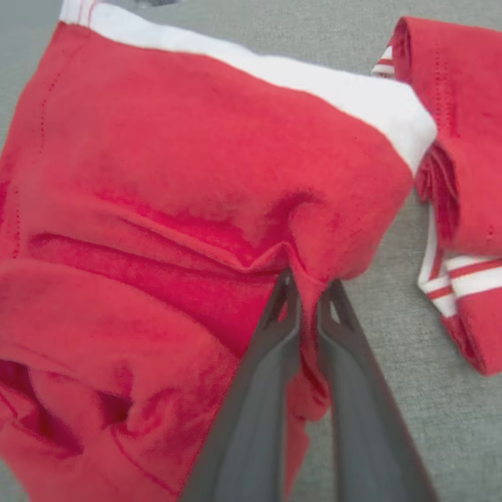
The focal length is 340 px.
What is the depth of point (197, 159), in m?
0.103
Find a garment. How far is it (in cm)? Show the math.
Location: (207, 162)
Edge pixels: (15, 473), (262, 56)
Size in pixels = sqrt((262 - 15)^2 + (473 - 56)^2) = 485 px
Real size ≈ 14.5 cm
Distance = focal length * real size / size in pixels = 340 * 14.5 / 485 = 10.2 cm
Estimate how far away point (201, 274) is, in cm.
10.9
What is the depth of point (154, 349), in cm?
9.5
